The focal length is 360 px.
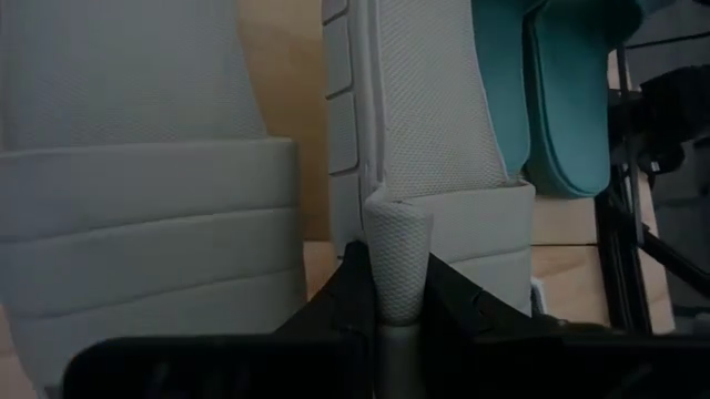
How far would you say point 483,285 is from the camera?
13.6 cm

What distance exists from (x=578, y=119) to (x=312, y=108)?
0.208m

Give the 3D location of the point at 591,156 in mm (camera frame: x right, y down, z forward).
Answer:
(182, -36, 277)

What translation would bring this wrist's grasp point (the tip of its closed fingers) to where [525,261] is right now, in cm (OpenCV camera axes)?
(5.9, 0.5, 3.8)

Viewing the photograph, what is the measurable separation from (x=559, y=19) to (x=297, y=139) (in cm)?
22.0

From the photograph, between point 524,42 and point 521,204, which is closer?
point 521,204

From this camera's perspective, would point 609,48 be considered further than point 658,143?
No

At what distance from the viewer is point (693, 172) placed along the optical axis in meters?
2.454

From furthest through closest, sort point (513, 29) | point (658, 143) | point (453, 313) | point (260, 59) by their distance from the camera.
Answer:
point (658, 143), point (513, 29), point (260, 59), point (453, 313)

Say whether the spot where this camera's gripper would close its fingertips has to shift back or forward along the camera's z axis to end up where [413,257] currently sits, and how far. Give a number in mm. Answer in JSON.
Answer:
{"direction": "back", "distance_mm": 28}

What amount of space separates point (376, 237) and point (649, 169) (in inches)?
28.98

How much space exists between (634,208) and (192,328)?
0.657m

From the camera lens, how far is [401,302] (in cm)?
8.2

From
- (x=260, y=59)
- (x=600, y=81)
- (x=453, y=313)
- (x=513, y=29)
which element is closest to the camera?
(x=453, y=313)

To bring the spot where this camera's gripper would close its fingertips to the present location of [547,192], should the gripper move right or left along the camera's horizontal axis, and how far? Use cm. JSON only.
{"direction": "right", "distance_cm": 13.8}

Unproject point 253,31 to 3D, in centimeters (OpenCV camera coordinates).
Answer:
(-5.9, -9.7, 20.1)

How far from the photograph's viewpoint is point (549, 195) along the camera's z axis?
0.940ft

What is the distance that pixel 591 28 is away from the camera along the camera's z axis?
0.280 m

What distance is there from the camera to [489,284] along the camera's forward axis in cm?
13.8

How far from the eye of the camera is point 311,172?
0.210 metres

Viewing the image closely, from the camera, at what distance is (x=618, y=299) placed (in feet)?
1.836

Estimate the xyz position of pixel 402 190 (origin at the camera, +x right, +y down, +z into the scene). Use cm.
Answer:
(1.4, -0.4, 11.5)

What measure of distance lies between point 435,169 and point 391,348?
6.5 cm

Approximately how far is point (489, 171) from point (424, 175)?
0.035m

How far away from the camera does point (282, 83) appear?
206mm

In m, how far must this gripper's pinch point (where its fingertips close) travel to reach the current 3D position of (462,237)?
0.034

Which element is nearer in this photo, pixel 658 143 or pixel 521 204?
pixel 521 204
